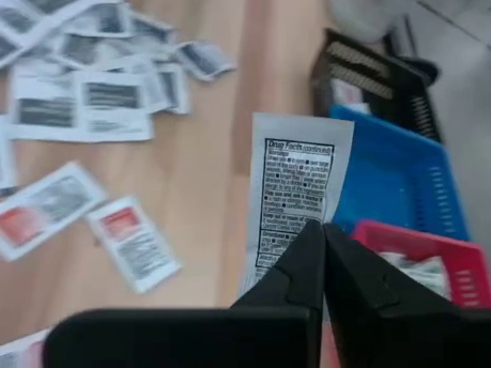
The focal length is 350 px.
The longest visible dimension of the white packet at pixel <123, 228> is 0.063m.
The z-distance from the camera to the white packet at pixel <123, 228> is 0.232m.
